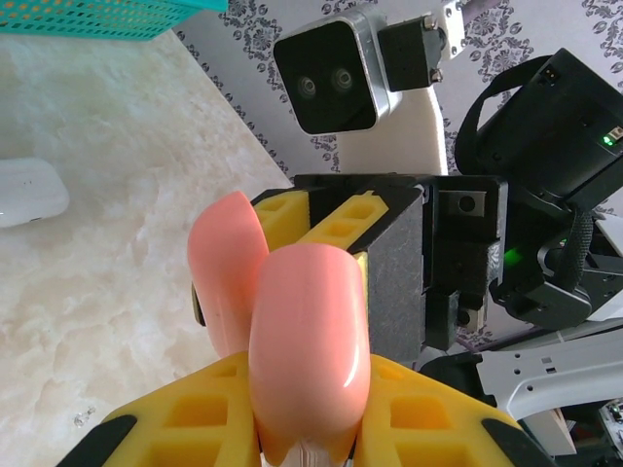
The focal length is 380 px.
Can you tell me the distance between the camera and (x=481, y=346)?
73.9 cm

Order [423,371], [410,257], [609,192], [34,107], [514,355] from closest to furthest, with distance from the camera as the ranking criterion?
[410,257] → [609,192] → [34,107] → [514,355] → [423,371]

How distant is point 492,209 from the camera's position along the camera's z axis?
0.142 meters

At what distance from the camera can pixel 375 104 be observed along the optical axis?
14.6 centimetres

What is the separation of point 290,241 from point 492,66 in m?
0.531

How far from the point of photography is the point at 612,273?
8.94 inches

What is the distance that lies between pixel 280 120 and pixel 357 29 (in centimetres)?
53.2

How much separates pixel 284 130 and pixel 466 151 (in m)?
0.484

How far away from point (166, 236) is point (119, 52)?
0.755 feet

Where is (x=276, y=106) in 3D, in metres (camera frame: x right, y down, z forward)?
(-0.047, -0.217, 0.637)

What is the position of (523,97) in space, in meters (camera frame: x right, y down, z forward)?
(0.105, -0.067, 0.182)

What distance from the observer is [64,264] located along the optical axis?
0.270 meters

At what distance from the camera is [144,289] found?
1.023 ft

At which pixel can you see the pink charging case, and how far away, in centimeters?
(307,341), 5.7 centimeters

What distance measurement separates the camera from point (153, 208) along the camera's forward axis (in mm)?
359

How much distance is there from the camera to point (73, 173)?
30.9 cm

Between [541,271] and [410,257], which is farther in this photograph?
[541,271]

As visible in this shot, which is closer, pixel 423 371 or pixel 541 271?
pixel 541 271
